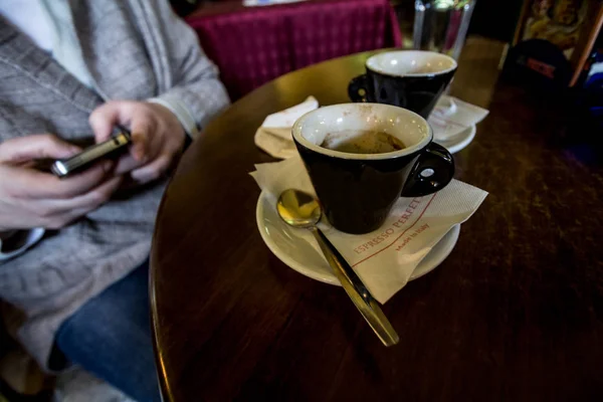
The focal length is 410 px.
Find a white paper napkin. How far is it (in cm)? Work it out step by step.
Position in the image: (394, 236)
Edges: (251, 174), (440, 238)
Apparent span = sqrt((440 - 251)^2 + (238 - 174)^2) = 200 px
Actual span ≈ 12.7 cm
Depth = focal length * actual span / apparent span = 410 * 12.7 / 200 = 26.0 cm
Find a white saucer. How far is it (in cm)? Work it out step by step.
Position in the image: (312, 257)
Edges: (261, 237), (440, 261)
Apparent span = sqrt((440 - 261)^2 + (261 - 237)^2) = 181 px
Actual span ≈ 11.5 cm
Depth = focal length * actual span / apparent span = 410 * 11.5 / 181 = 26.0 cm
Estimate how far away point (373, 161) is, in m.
0.22
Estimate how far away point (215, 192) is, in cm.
33.7
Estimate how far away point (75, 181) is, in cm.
36.4
